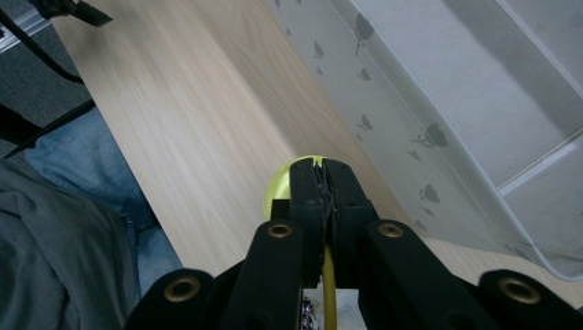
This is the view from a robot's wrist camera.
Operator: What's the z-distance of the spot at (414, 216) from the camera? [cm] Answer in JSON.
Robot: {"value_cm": 35.7}
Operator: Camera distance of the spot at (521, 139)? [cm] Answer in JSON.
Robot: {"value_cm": 38.1}
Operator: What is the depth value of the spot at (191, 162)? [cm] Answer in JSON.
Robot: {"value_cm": 41.1}
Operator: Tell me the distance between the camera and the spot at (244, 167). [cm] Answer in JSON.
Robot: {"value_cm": 40.5}
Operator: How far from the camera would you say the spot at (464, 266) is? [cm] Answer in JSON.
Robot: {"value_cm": 36.8}
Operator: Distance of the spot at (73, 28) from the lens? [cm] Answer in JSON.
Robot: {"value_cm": 45.7}
